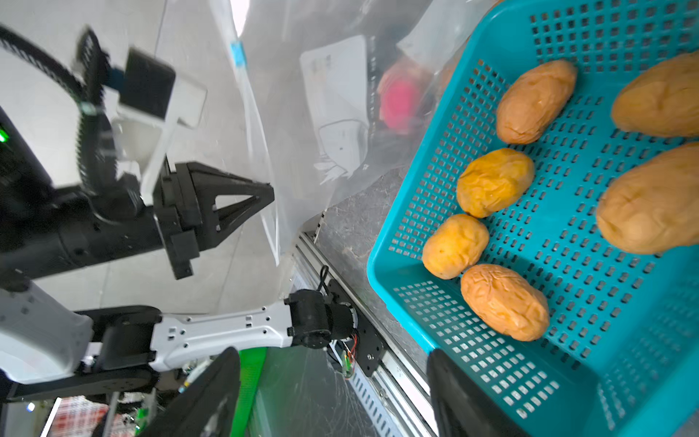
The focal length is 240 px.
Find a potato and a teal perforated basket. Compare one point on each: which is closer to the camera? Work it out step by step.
Potato: pixel (508, 304), depth ≈ 25.3 cm
Teal perforated basket: pixel (605, 378), depth ≈ 21.9 cm
Depths: 21.9 < 25.3
Closer to the camera: teal perforated basket
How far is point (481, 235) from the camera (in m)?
0.304
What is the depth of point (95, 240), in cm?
18.2
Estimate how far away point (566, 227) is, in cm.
26.6
